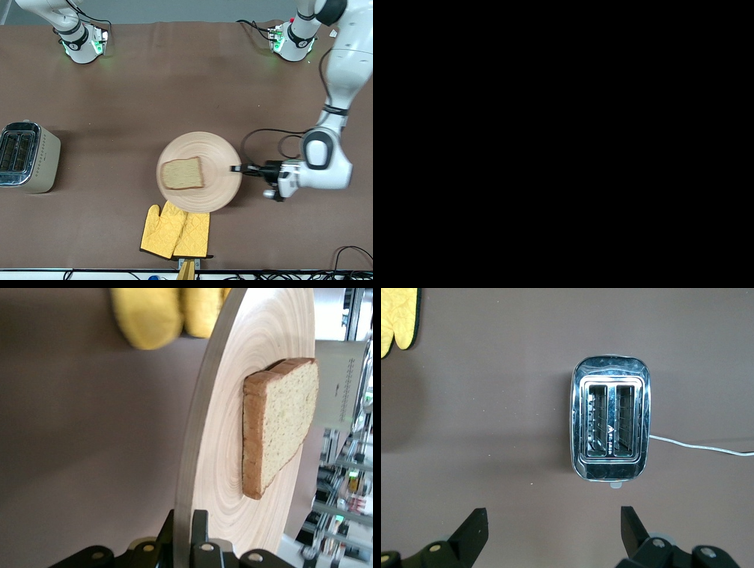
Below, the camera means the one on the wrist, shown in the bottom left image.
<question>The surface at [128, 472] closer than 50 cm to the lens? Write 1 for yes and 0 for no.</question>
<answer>1</answer>
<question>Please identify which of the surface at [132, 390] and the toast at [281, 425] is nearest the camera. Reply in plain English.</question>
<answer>Of the toast at [281, 425] and the surface at [132, 390], the one nearer the lens is the toast at [281, 425].</answer>
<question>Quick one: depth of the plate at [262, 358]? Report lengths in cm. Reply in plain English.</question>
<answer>The plate at [262, 358] sits 23.3 cm from the camera.</answer>
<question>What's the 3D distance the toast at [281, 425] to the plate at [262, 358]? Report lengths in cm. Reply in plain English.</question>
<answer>In the real scene, the toast at [281, 425] and the plate at [262, 358] are separated by 6.3 cm, point to point.</answer>
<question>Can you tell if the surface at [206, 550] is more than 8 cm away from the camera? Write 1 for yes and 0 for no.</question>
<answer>1</answer>
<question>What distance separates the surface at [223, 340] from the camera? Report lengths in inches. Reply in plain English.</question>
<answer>The surface at [223, 340] is at a depth of 5.1 in.</answer>
